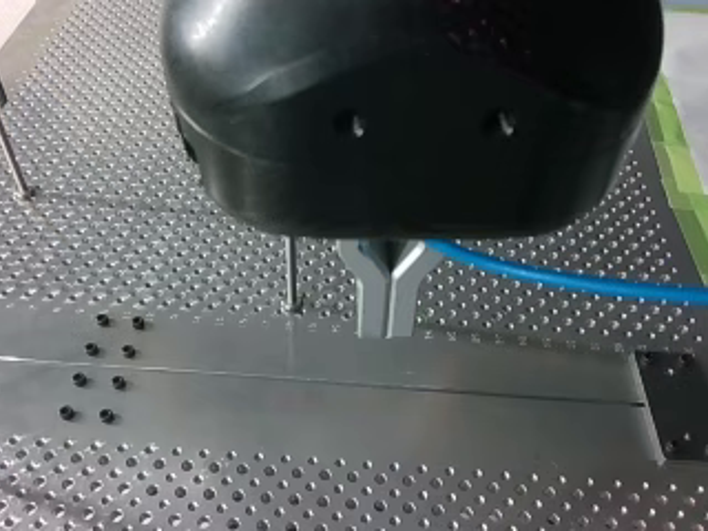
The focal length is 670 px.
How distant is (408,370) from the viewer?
54.9cm

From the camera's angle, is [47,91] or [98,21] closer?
[47,91]

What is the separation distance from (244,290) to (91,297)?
133 mm

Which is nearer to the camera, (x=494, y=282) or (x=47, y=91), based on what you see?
(x=494, y=282)

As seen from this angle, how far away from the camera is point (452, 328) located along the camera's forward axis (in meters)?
0.582

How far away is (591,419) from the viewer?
20.74 inches

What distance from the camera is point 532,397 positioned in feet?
1.764

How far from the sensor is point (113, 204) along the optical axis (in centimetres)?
66.7

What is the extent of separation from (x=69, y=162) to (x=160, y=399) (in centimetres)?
32.3

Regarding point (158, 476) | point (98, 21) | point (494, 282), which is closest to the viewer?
point (158, 476)

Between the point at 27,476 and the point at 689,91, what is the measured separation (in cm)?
84.8

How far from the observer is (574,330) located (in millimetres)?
588

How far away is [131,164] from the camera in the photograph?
2.334 feet

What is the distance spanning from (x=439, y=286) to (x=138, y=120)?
1.317 ft

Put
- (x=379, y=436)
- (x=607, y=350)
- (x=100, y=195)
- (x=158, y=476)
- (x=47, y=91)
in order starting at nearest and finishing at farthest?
1. (x=158, y=476)
2. (x=379, y=436)
3. (x=607, y=350)
4. (x=100, y=195)
5. (x=47, y=91)

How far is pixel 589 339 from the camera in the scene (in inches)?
22.87

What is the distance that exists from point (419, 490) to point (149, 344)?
0.814 feet

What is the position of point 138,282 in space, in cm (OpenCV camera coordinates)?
(-19.4, 1.5, 59.9)

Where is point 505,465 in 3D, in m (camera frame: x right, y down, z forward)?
(0.111, 0.147, 0.495)

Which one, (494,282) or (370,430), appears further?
(494,282)

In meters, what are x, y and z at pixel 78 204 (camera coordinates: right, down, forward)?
(-0.274, -0.061, 0.665)

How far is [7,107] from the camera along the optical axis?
2.521 feet

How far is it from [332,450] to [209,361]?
0.128 metres
